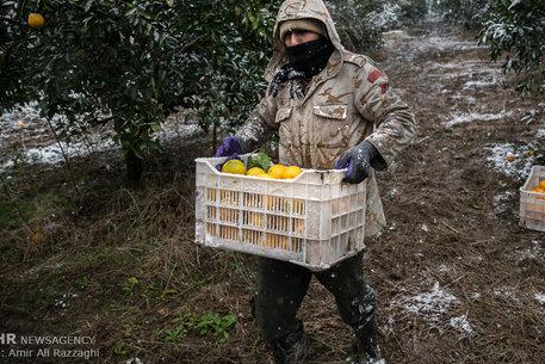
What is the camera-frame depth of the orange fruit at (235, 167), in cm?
236.9
